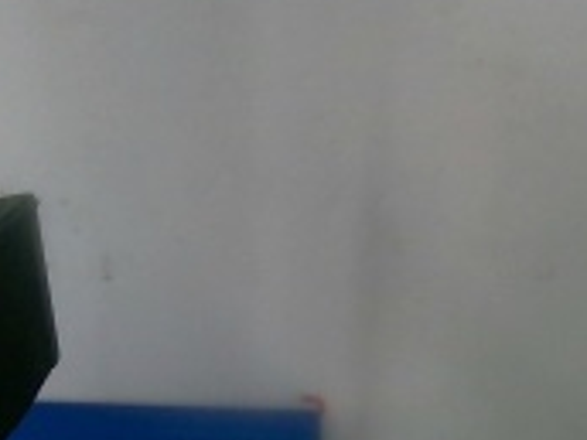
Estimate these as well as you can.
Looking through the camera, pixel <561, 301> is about 27 cm away.
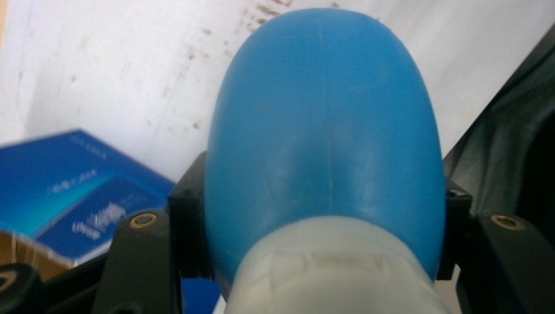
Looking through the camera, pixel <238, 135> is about 7 cm away.
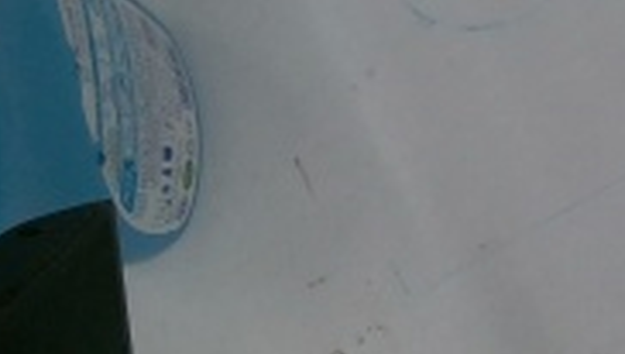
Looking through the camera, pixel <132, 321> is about 29 cm away.
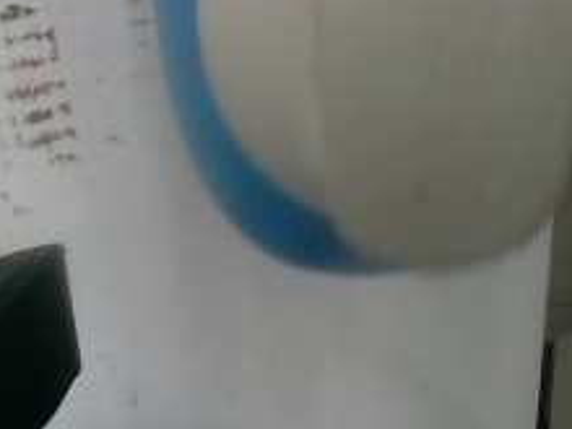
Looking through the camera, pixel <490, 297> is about 28 cm away.
